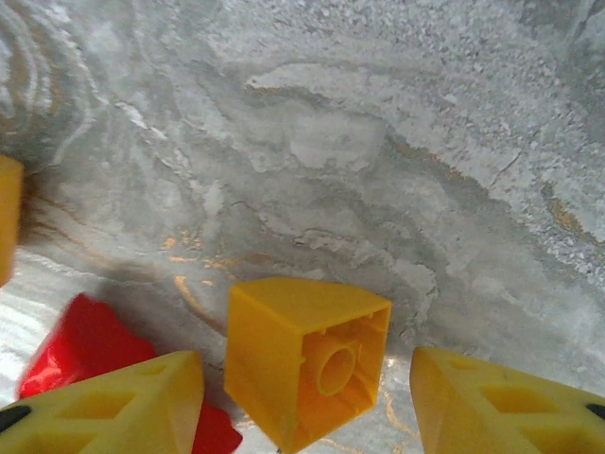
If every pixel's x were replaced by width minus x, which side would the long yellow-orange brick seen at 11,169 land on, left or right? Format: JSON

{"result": "right"}

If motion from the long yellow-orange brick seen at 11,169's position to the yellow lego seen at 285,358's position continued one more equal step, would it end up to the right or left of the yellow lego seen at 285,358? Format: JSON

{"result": "right"}

